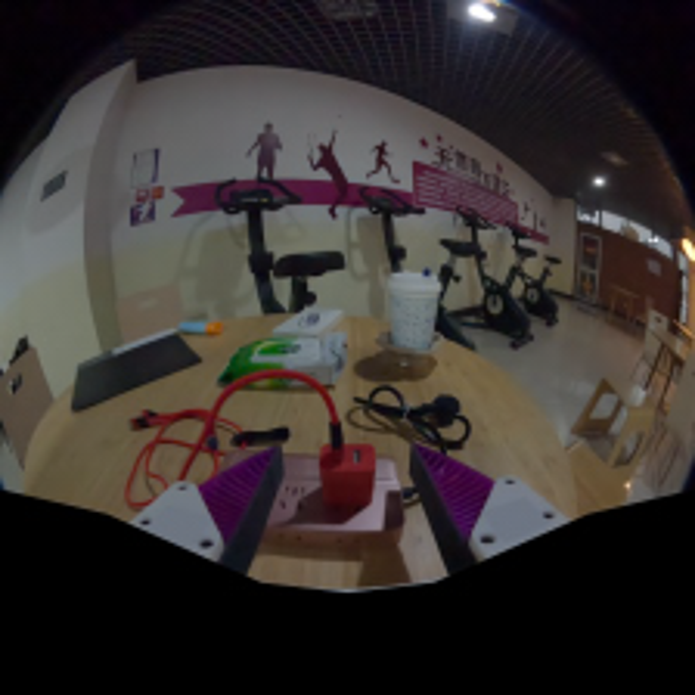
### For the red charger located at (x=349, y=473) and the white cup located at (x=414, y=299), whose distance to the camera is larger?
white cup

### Please work out how wide the white cup located at (x=414, y=299) is. [centimetres]
7.5

### Need the white cup located at (x=414, y=299)'s length. [centimetres]
12.1

